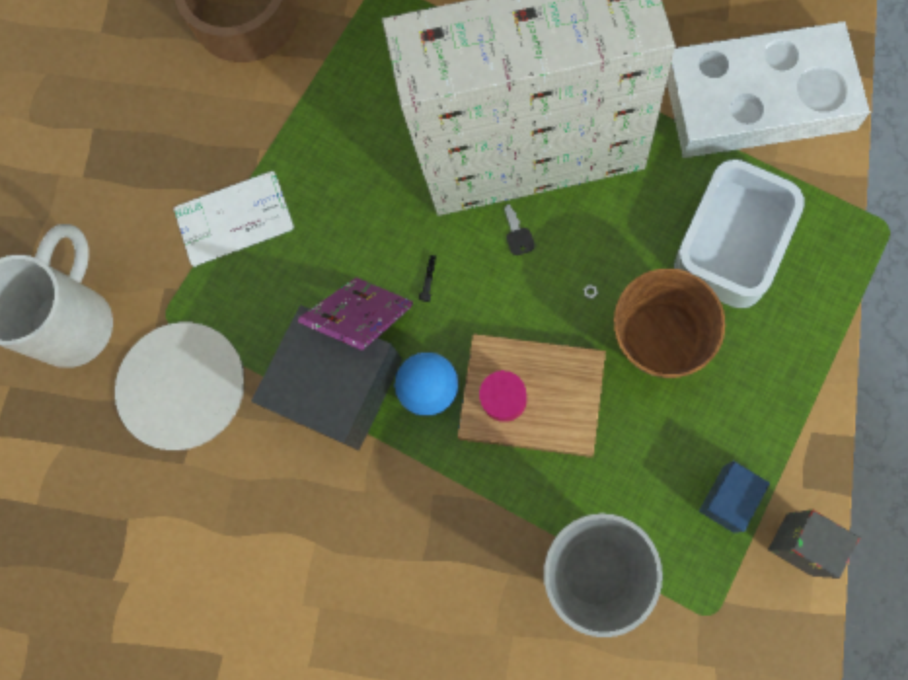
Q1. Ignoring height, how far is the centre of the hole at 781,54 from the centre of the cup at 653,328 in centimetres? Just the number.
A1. 24.9

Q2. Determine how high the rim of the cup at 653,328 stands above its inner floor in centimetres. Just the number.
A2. 6.2

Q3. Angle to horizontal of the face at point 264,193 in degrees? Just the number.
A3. 0

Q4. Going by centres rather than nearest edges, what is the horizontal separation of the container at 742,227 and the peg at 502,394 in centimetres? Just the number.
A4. 22.4

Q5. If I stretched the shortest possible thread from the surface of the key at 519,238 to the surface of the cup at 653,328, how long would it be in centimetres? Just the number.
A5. 9.4

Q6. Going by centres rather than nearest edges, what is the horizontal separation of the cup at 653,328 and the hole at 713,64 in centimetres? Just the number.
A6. 22.4

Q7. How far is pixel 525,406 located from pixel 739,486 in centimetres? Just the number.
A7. 16.5

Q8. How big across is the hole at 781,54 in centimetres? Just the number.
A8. 2.8

